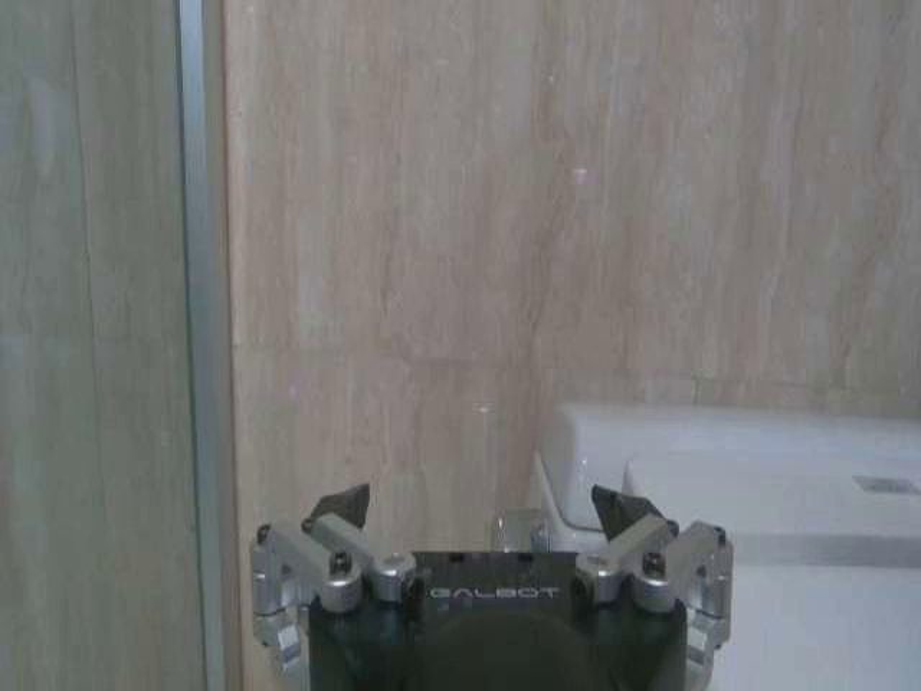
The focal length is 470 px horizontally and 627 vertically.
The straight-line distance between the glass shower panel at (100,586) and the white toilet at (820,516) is 77 centimetres.
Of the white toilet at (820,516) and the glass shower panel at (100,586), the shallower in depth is the white toilet.
